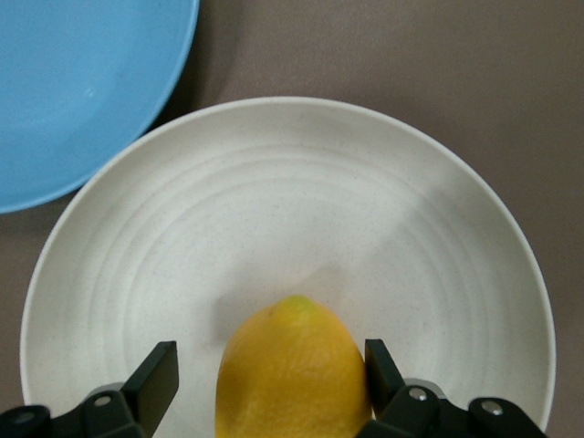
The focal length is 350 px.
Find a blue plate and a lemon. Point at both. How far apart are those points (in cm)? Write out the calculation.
Blue plate: pixel (92, 67), depth ≈ 15.7 cm
Lemon: pixel (293, 379), depth ≈ 12.1 cm
Offset in the image plane ≈ 15.3 cm
Depth offset = 15.7 − 12.1 = 3.6 cm
Distance = √(offset in the image plane² + depth offset²) = √(15.3² + 3.6²) = 15.7 cm
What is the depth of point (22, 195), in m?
0.145
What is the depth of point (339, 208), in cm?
16.3
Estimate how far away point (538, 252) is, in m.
0.173
